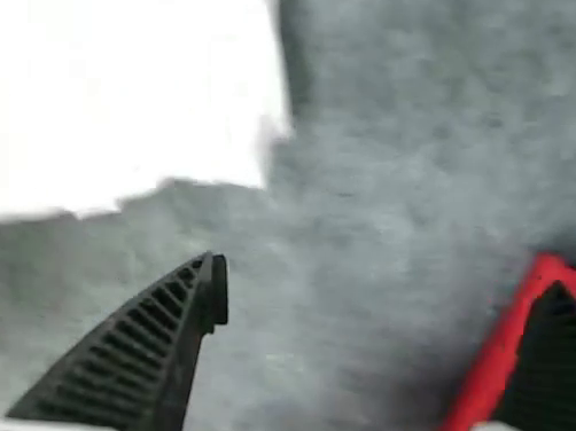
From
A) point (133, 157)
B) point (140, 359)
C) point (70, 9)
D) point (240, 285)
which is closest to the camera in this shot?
point (140, 359)

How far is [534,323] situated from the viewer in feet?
0.349

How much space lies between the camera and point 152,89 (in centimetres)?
16.0

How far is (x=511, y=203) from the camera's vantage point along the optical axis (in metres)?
0.179

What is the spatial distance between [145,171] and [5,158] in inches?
1.86

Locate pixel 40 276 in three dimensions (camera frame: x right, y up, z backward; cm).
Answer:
(-9.4, -2.3, -19.6)

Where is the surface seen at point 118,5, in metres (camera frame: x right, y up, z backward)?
(-0.049, 0.062, -0.149)

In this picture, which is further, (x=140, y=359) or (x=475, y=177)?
(x=475, y=177)

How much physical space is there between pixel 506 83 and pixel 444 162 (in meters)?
0.030

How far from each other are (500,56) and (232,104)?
3.20 inches

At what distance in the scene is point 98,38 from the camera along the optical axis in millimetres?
153

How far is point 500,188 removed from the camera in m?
0.176

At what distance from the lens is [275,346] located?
20.8 cm

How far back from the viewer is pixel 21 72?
0.518 feet

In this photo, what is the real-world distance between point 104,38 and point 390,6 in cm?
8.5

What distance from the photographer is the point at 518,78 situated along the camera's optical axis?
15.9 cm

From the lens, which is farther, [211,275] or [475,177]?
[475,177]
